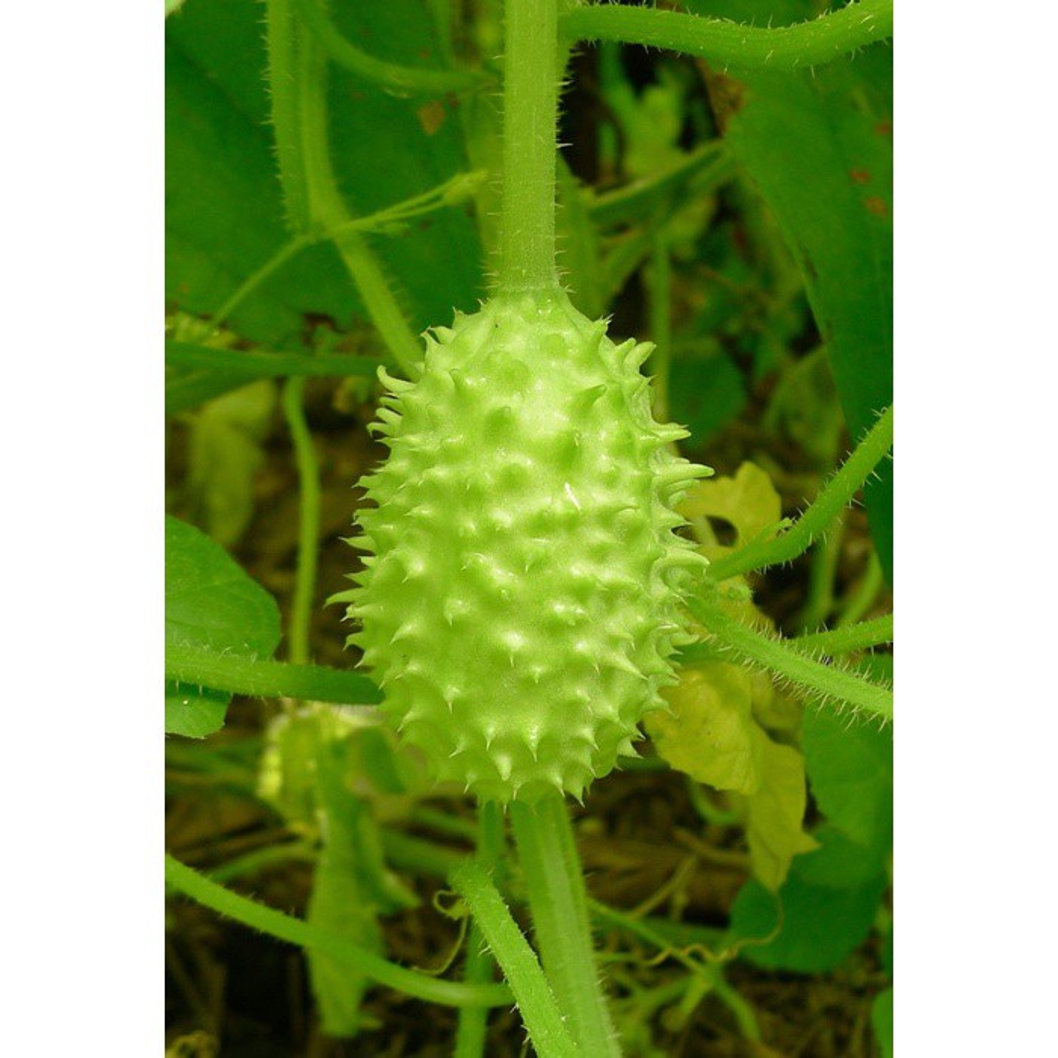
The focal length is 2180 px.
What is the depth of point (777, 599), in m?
0.350
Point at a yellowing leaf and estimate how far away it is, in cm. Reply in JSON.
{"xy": [777, 813], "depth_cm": 26.7}
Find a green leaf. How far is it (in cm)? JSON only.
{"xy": [830, 218], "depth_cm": 25.4}
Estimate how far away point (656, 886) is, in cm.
32.4
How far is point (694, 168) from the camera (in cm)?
33.8
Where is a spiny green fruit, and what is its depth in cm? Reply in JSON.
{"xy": [522, 552], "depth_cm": 20.5}
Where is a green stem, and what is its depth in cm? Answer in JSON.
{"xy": [328, 943], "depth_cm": 25.0}
